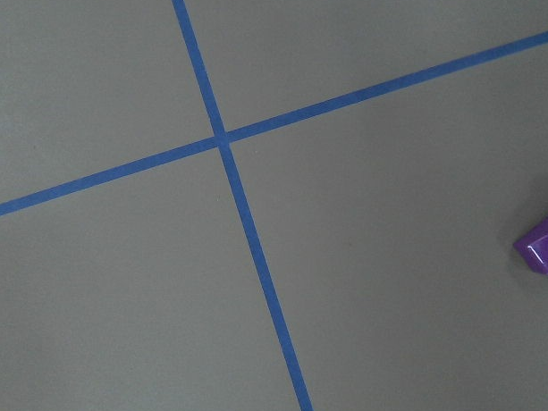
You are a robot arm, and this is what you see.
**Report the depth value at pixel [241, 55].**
~36.6 centimeters.

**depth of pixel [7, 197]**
~36.4 centimeters.

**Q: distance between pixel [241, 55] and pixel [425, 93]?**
~16.4 centimeters.

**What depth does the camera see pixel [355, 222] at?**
~36.2 centimeters.

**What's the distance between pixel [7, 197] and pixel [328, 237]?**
~28.4 centimeters.

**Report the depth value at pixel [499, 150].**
~36.3 centimeters.

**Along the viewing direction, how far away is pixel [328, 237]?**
~36.2 centimeters.

